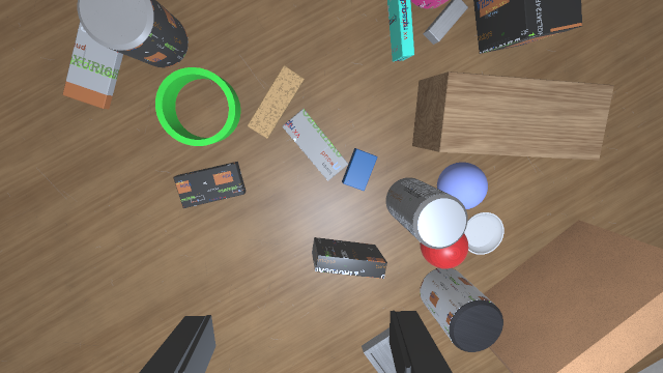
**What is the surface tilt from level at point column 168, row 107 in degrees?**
90°

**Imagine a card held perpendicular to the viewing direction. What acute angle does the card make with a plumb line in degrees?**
77°

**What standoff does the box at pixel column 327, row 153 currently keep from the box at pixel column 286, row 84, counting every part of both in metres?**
0.007m

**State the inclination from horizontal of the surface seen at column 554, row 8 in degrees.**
0°

